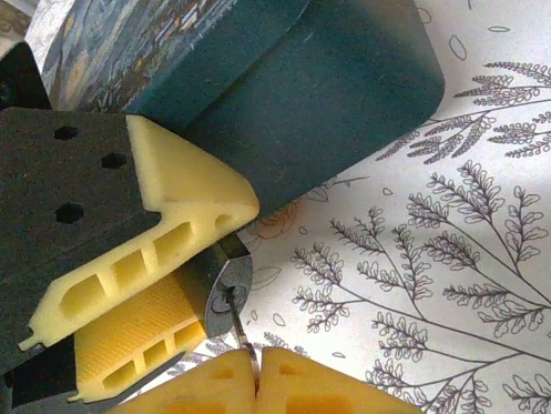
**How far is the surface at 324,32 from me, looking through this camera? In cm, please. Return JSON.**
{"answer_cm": 10.6}

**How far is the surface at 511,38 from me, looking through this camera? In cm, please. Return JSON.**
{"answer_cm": 15.1}

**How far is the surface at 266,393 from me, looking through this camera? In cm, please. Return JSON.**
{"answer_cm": 7.1}

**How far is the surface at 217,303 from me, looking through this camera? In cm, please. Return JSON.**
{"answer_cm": 11.7}

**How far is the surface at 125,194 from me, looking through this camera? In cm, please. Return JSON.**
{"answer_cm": 9.1}

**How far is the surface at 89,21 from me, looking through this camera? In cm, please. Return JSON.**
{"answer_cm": 18.3}

